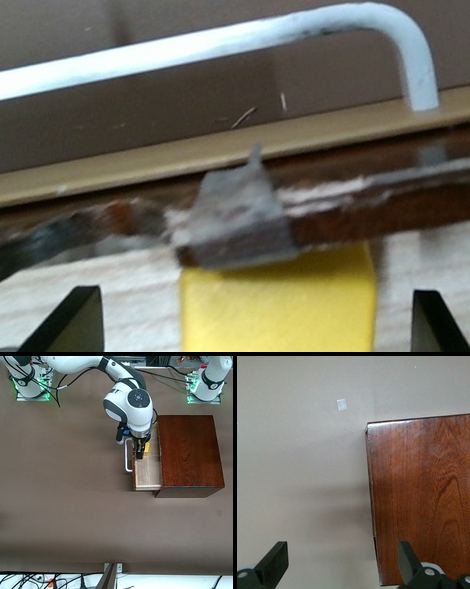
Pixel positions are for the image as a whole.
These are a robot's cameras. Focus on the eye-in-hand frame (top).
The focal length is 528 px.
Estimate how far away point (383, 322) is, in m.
0.222
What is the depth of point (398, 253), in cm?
21.4
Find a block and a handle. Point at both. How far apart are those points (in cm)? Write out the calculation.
Block: at (276, 338), depth ~ 15.1 cm
Handle: at (171, 48), depth ~ 14.3 cm
Offset across the image ~ 8.7 cm
Depth offset = 15.1 - 14.3 = 0.8 cm
Straight-line distance = sqrt(offset across the image**2 + depth offset**2) = sqrt(8.7**2 + 0.8**2) = 8.7 cm
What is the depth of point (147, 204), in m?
0.129
